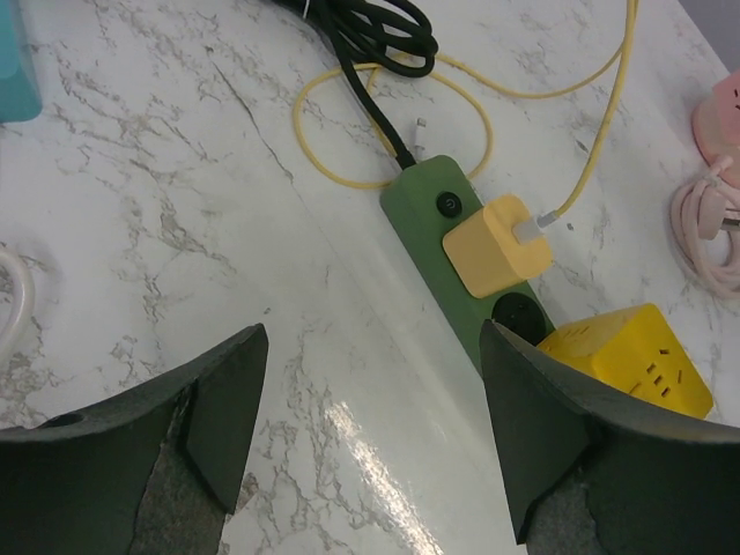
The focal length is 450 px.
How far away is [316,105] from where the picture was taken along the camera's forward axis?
0.290 meters

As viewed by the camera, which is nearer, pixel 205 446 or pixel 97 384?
pixel 205 446

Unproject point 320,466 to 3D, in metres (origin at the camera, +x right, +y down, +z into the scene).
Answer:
(-0.028, 0.096, 0.230)

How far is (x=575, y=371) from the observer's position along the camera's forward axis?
3.98 inches

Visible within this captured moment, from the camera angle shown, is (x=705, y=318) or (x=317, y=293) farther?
(x=705, y=318)

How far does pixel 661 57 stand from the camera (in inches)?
17.88

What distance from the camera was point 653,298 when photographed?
35.1cm

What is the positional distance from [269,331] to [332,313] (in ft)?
0.118

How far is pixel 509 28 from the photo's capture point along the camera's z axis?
1.250ft

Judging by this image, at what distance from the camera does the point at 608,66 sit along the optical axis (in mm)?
411

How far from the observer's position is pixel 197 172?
0.822ft

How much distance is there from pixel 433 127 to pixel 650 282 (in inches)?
8.27

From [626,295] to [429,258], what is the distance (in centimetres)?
17.7

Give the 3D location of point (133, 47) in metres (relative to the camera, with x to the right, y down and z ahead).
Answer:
(-0.140, -0.133, 0.258)

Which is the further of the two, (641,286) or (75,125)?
(641,286)

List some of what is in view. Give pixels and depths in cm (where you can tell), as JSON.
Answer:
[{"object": "pink cable", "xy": [705, 219]}, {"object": "cube", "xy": [631, 359], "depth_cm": 20.3}, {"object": "yellow cable", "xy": [297, 119]}, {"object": "pale yellow charger plug", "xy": [495, 246], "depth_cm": 21.8}, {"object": "strip", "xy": [431, 191], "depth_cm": 26.6}]

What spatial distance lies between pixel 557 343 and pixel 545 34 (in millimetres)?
301

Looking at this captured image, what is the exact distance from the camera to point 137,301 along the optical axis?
0.727 feet
